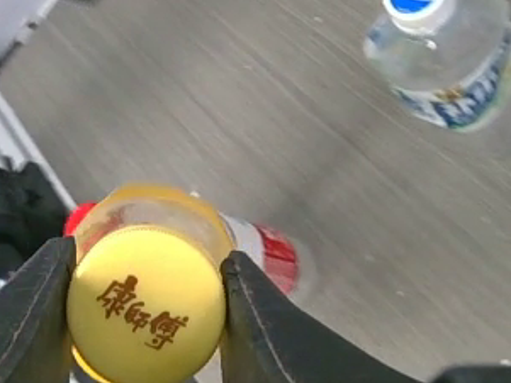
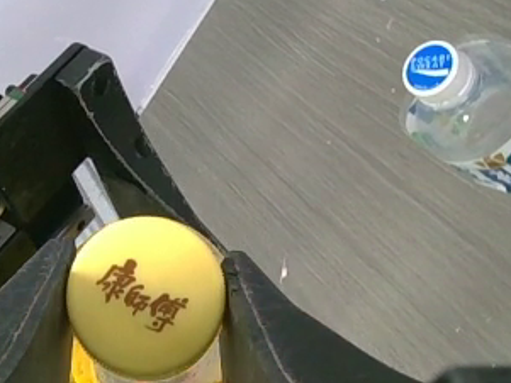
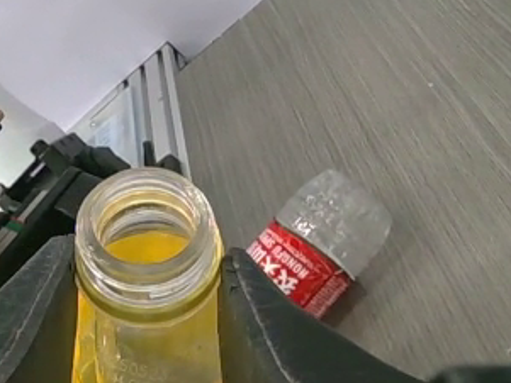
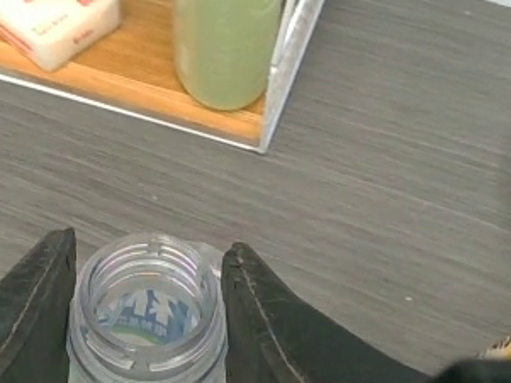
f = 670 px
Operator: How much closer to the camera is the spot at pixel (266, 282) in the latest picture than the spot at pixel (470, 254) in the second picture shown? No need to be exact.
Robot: 40 centimetres
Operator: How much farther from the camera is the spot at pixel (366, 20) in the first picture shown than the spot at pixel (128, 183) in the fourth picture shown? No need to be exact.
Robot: 16 centimetres
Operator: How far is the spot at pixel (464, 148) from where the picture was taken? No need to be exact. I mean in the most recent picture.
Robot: 44 centimetres
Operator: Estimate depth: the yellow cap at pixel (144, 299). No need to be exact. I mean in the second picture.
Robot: 12 centimetres
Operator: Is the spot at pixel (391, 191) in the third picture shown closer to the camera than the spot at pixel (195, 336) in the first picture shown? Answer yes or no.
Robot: no
